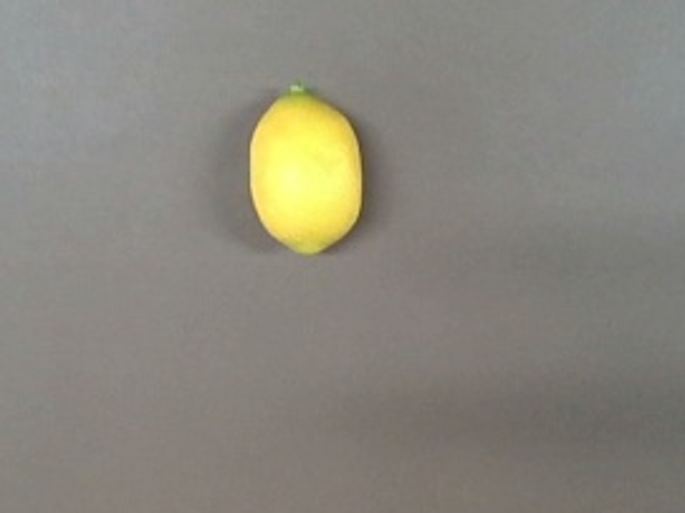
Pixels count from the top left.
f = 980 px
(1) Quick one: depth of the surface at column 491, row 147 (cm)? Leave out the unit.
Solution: 59.8
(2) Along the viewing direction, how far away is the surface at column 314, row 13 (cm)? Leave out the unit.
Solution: 58.1
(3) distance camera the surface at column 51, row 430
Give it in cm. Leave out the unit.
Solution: 60.0
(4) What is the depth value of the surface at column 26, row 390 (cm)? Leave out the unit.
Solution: 59.5
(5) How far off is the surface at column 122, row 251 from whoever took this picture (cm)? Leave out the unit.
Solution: 58.9
